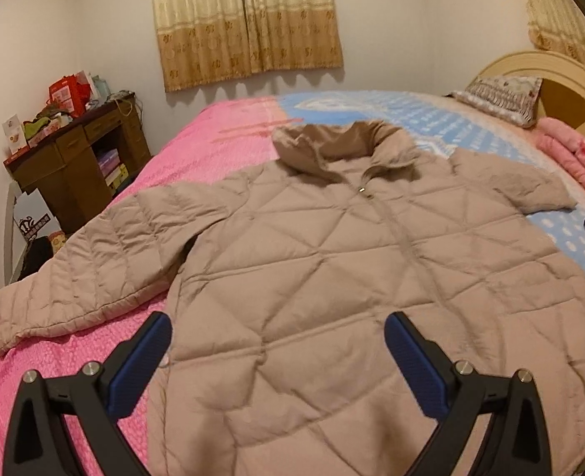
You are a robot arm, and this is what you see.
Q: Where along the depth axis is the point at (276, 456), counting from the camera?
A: ~4.4 inches
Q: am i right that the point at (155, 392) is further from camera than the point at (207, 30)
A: nope
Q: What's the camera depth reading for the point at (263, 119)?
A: ~30.6 inches
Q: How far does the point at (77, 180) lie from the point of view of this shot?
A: ~41.9 inches
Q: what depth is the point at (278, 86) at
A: ~71.3 inches
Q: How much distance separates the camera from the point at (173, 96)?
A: ~68.7 inches
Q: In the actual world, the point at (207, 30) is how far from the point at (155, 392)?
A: ~85.6 inches
